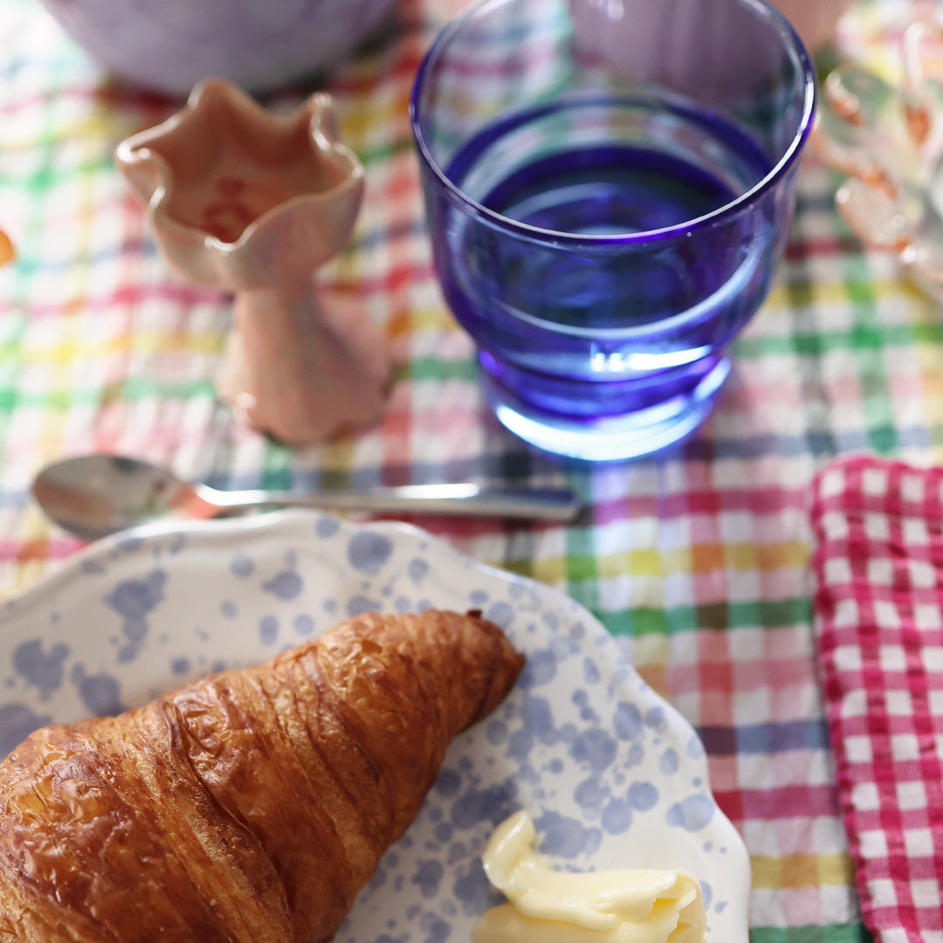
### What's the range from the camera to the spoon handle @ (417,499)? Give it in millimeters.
About 421 mm

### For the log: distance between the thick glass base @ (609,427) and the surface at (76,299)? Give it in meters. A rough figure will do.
About 0.15 m

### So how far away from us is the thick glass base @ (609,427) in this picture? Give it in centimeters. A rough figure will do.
About 43 cm

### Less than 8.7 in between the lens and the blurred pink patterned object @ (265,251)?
No

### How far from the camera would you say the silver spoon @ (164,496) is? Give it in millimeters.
About 425 mm

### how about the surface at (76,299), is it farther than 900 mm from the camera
No

